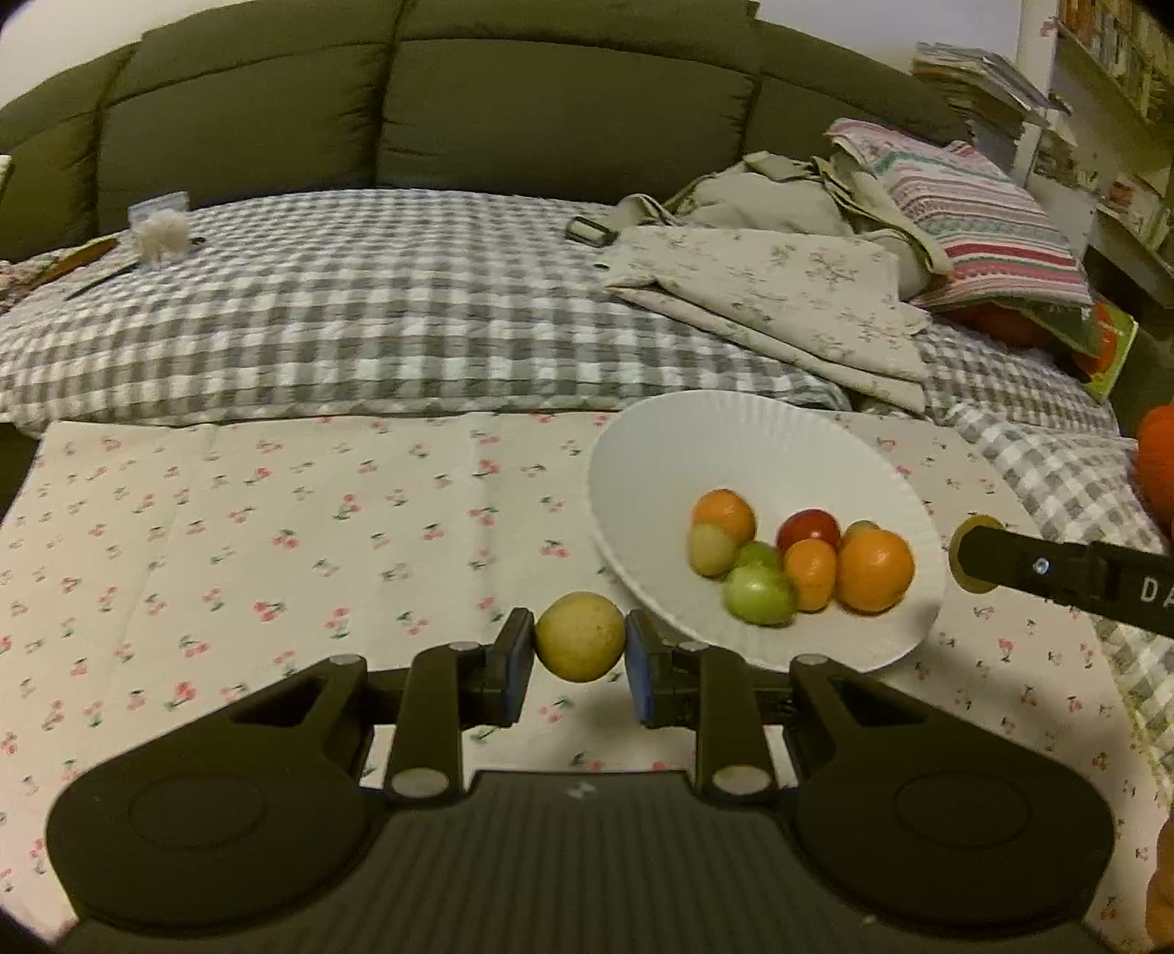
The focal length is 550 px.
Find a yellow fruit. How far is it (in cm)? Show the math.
Position in the image: (580, 635)
Opposite edges: (580, 591), (580, 683)
Size in the image = 683 - 591 = 92 px
Physical size ~ 2.5 cm
Distance from the camera = focal length * physical size / size in the image = 550 * 2.5 / 92 = 14.9 cm
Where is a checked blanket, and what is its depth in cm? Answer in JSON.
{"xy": [367, 294], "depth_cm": 37.4}
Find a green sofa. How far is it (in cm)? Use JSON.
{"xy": [514, 96], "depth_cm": 66.8}
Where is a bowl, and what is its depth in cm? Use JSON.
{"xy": [734, 448], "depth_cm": 34.6}
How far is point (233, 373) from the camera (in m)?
0.334
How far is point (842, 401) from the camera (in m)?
0.419
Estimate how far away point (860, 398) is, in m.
0.443
